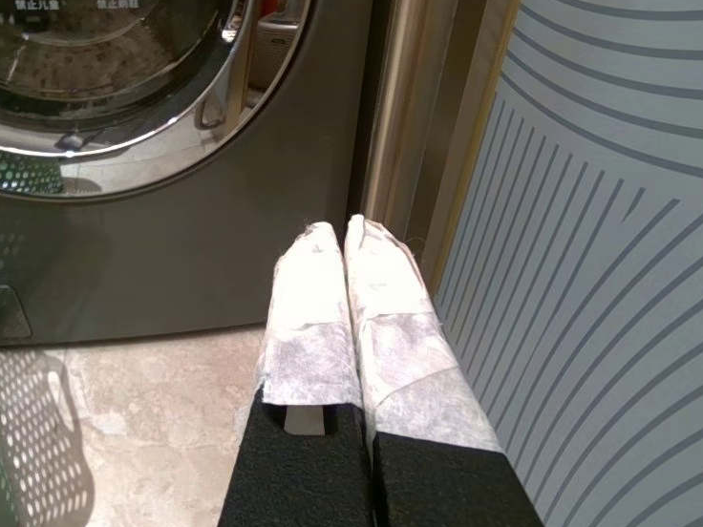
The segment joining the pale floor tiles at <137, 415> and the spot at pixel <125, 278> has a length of 18.6 centimeters.
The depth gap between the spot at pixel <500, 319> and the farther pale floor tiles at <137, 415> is 45.6 centimeters.
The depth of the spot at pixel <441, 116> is 26.5 centimeters.
